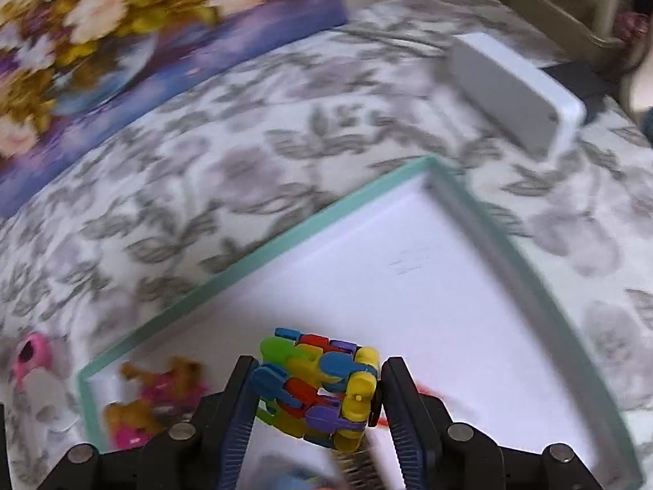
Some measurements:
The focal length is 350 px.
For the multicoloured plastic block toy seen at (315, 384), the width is 0.038 m.
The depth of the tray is 0.202 m.
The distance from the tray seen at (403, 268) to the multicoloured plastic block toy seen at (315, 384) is 0.115 m.
